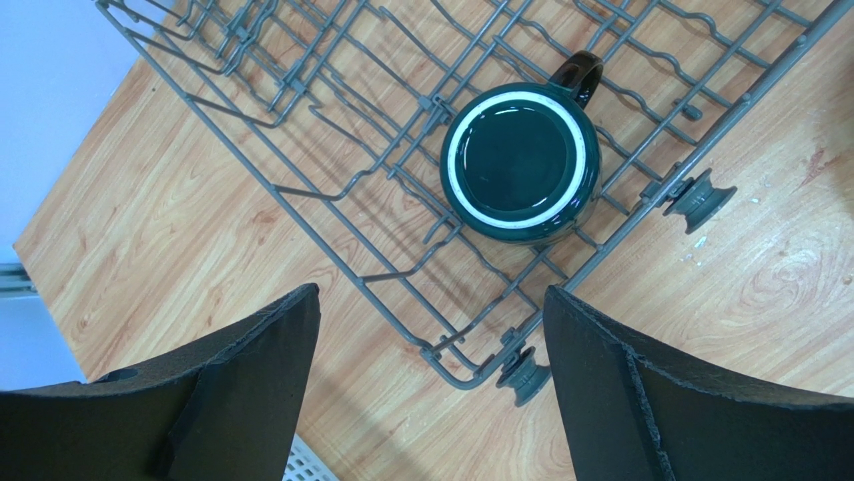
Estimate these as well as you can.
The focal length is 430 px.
### Quick one: is the dark teal mug under 8 inches wide?
yes

### Checking: how far is the dark teal mug at pixel <520, 147> from the dish rack at pixel <262, 51> in inches? Roughly is fine. Digits only.
11

